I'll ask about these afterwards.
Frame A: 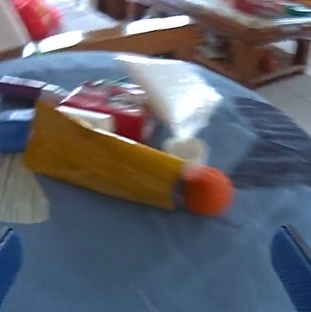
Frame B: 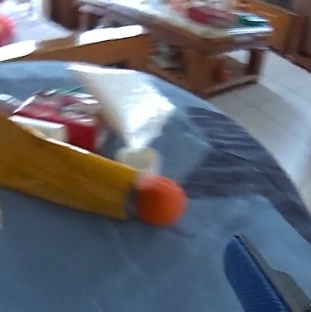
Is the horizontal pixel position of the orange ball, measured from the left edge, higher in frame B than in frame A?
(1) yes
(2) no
(2)
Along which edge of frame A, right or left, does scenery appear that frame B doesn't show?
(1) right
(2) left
(2)
